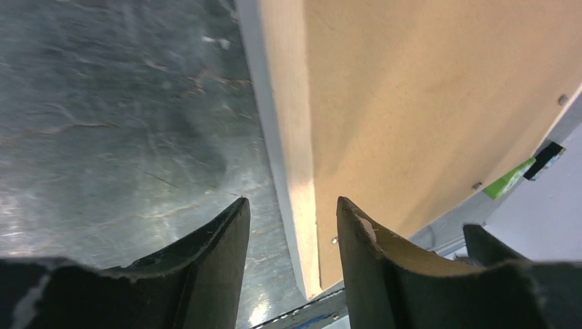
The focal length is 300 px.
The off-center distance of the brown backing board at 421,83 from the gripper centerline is 70 mm to the right.
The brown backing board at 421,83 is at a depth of 160 mm.
